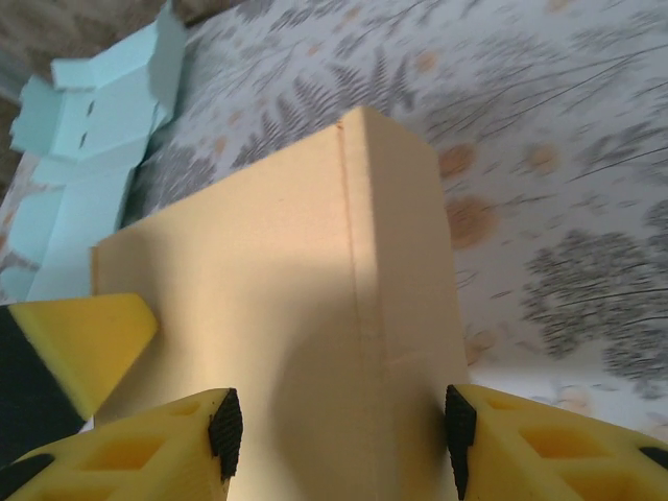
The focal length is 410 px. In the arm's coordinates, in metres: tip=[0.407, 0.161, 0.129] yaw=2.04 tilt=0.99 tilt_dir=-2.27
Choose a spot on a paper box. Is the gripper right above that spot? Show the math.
Paper box: pixel (297, 281)
Going straight down, the gripper lands at: (342, 405)
Gap right in the image ≈ -0.004 m
Gap up in the image ≈ 0.027 m
Image right, in the arm's axes = (cos(yaw), sin(yaw)) = (cos(2.04), sin(2.04)) = (-0.452, 0.892)
Image up, in the arm's axes = (-sin(yaw), cos(yaw)) = (-0.892, -0.452)
Move = gap right × image right + gap up × image up = -0.004 × (-0.452, 0.892) + 0.027 × (-0.892, -0.452) = (-0.022, -0.016) m
Target = tip + move = (0.407, 0.161) + (-0.022, -0.016) = (0.385, 0.145) m
Length of the move = √((-0.022)² + (-0.016)²) = 0.027 m
Lined up (within 0.02 m)? 0.027 ≥ 0.02, so no
